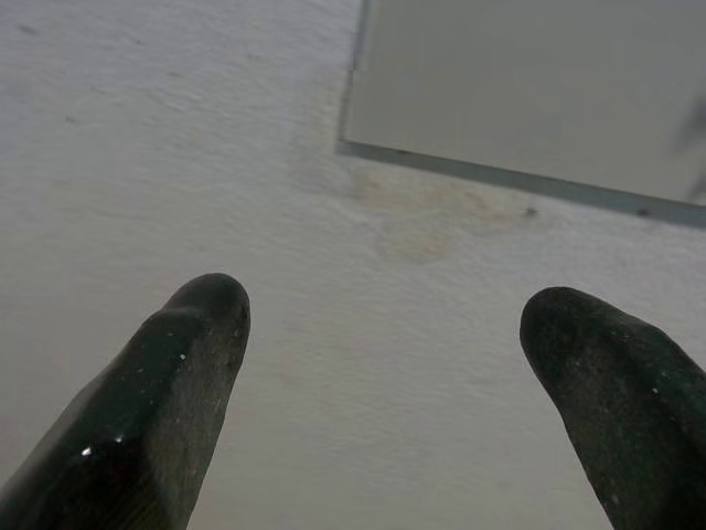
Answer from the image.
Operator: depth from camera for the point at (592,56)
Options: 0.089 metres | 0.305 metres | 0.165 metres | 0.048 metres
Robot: 0.165 metres
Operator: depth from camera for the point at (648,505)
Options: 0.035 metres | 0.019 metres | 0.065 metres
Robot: 0.065 metres
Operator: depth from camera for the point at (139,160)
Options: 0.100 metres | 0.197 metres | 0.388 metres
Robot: 0.197 metres
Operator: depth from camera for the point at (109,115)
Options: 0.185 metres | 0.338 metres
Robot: 0.185 metres
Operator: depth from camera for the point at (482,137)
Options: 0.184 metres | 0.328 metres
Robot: 0.184 metres
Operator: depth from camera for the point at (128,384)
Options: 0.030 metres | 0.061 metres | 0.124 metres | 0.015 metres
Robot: 0.061 metres
